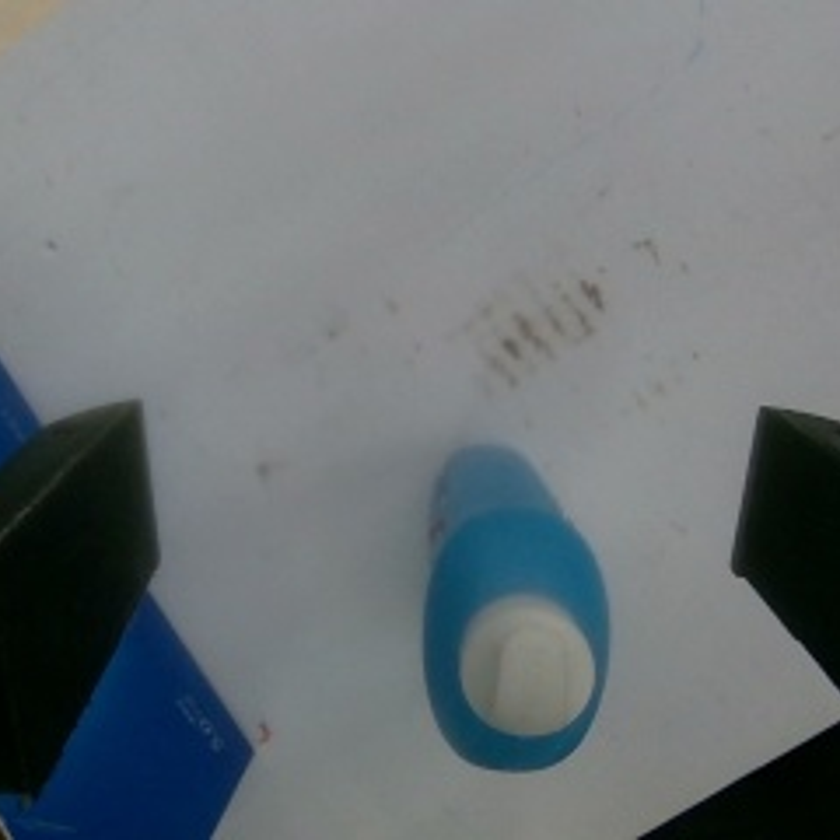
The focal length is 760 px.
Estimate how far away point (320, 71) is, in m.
0.36
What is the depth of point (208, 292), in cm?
37.7
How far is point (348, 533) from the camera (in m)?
0.38
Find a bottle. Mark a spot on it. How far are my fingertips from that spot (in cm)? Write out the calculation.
Where the fingertips would meet: at (436, 470), depth ~ 11.4 cm
Bottle: at (512, 631), depth ~ 18.2 cm
Forward = object depth - fingertip depth = 18.2 - 11.4 = 6.8 cm
Right of the fingertips ~ 2.4 cm
Down from the fingertips ~ 4.3 cm
Distance = sqrt(forward**2 + right**2 + down**2) = sqrt(6.8**2 + 2.4**2 + 4.3**2) = 8.4 cm
